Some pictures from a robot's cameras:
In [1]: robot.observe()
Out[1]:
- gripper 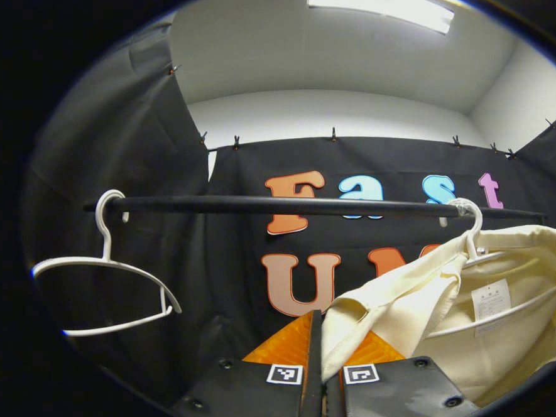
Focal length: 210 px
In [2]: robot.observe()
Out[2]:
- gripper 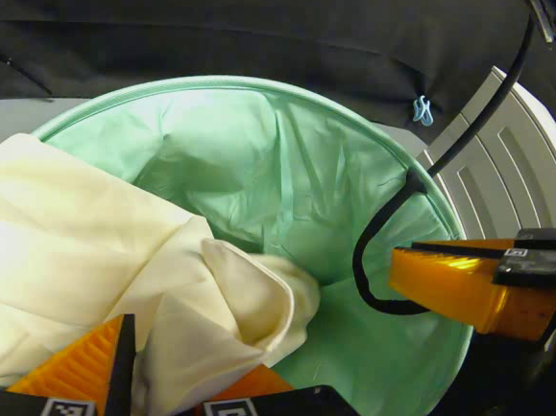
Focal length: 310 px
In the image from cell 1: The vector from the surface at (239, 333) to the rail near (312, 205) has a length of 0.833 m.
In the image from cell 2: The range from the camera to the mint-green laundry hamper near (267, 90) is 0.273 m.
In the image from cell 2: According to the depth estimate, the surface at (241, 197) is 0.372 m from the camera.
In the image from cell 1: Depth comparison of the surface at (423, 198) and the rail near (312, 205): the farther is the surface at (423, 198).
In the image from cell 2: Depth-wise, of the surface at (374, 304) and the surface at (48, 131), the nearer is the surface at (48, 131).
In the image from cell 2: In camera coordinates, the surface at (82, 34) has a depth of 0.597 m.
